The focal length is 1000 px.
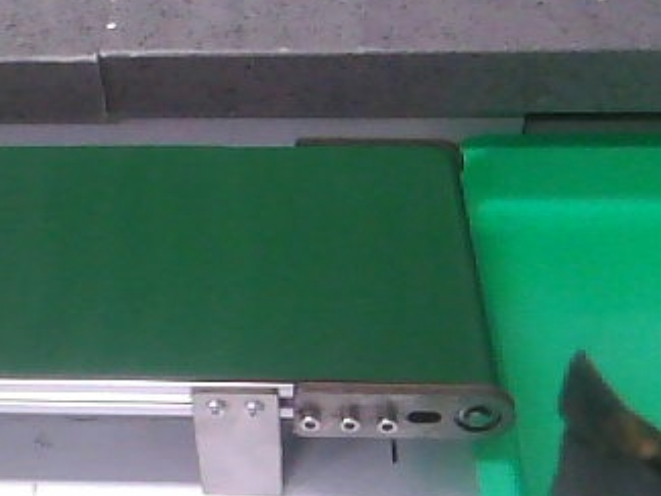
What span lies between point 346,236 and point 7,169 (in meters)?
0.17

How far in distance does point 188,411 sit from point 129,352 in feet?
0.11

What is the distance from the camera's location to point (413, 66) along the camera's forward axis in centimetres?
51.3

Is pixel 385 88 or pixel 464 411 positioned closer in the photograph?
pixel 464 411

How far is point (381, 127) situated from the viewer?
1.770 feet

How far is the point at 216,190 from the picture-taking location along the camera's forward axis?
1.502 feet

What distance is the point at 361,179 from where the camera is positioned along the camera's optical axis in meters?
0.47

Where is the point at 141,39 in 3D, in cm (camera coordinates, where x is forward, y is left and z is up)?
(51.7, 9.9, 11.0)

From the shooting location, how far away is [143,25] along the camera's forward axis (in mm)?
528

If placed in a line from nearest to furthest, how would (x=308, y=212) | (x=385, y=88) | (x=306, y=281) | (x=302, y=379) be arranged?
(x=302, y=379) → (x=306, y=281) → (x=308, y=212) → (x=385, y=88)

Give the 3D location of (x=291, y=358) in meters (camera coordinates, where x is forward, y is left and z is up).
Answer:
(0.388, 0.015, -0.043)

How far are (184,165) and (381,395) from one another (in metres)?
0.16

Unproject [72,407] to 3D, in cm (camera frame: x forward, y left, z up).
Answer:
(38.0, 9.9, -6.2)

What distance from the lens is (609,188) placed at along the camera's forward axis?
56.1 cm

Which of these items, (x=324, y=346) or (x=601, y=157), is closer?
(x=324, y=346)

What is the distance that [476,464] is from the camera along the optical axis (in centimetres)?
40.5

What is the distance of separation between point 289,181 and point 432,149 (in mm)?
72

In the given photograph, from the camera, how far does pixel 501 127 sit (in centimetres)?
55.1

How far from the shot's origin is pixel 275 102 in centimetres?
52.6

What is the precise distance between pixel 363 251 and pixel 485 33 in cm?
15.5

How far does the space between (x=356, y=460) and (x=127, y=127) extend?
0.22m

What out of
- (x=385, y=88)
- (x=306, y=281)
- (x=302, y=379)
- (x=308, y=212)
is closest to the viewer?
(x=302, y=379)
